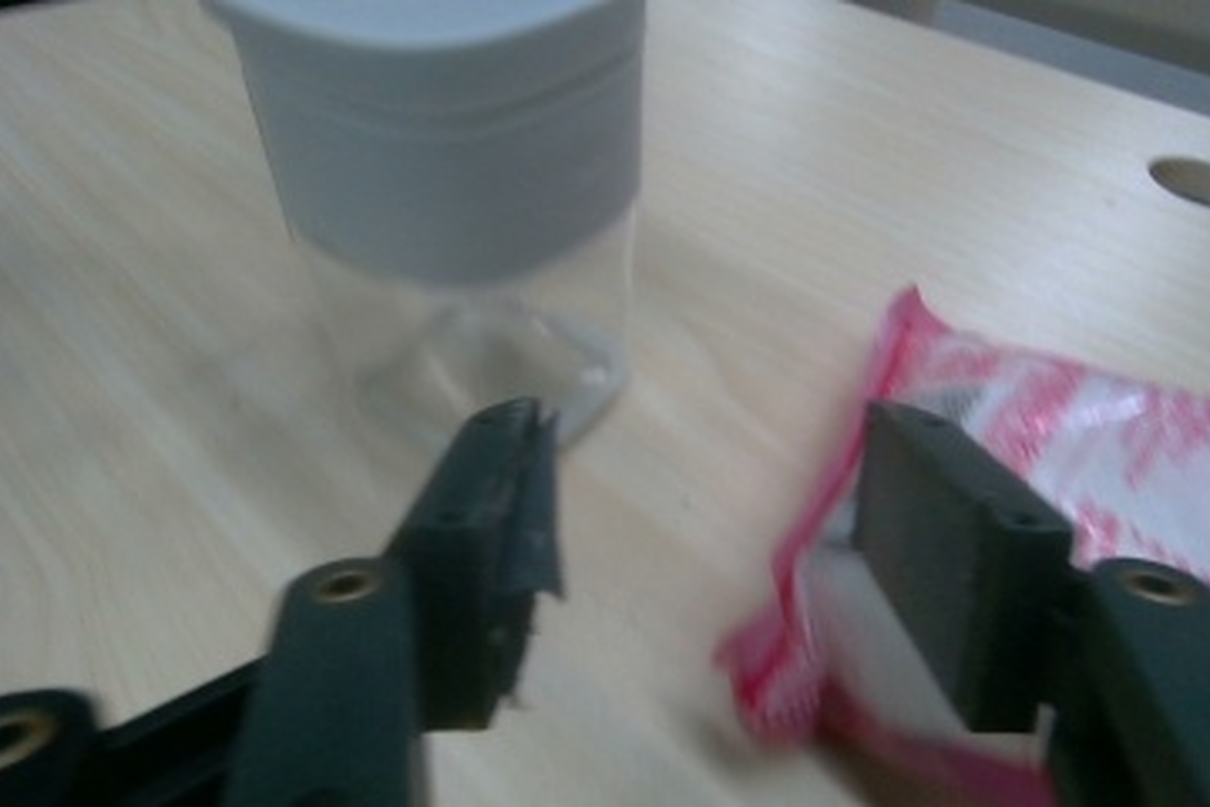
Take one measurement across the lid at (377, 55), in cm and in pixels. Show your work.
Actual span: about 7.1 cm
Edge pixels: (243, 55), (620, 55)
Span in pixels = 620 - 243 = 377 px
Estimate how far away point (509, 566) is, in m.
0.07
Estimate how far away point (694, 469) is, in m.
0.21
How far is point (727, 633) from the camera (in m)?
0.18
